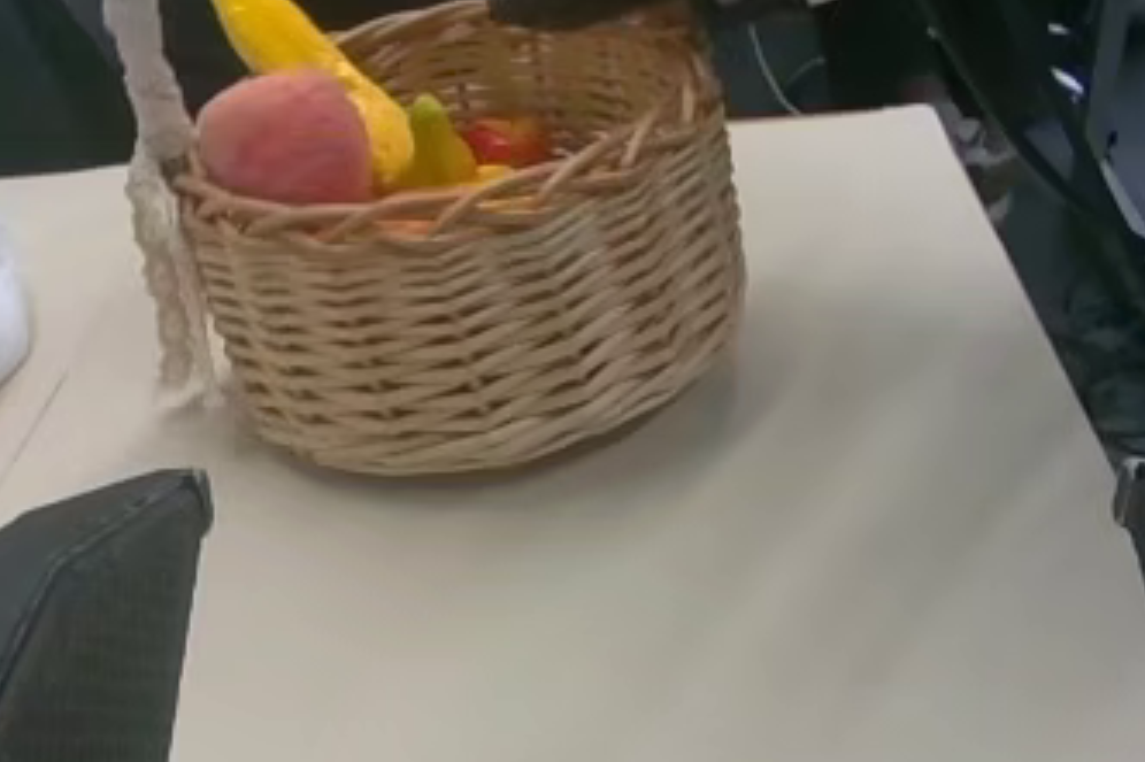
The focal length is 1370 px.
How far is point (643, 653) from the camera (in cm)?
39.0
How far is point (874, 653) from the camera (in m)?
0.381
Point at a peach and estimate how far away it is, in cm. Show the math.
Location: (284, 139)
Edges: (201, 137), (367, 137)
Size in the image = 367 − 201 = 166 px
Physical size ≈ 5.4 cm
Depth = focal length × physical size ÷ size in the image = 1370 × 5.4 ÷ 166 = 44.6 cm
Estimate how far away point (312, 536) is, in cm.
45.2
